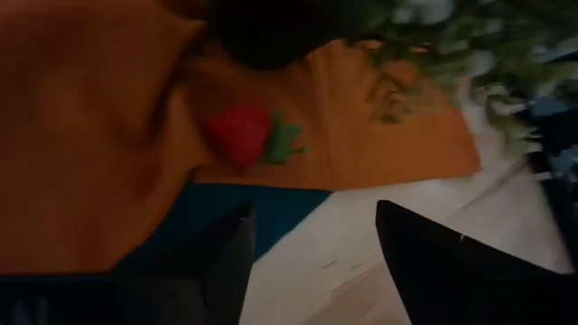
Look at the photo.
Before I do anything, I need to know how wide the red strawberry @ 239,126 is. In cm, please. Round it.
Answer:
3 cm
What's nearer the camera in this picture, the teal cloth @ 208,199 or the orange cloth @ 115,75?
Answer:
the orange cloth
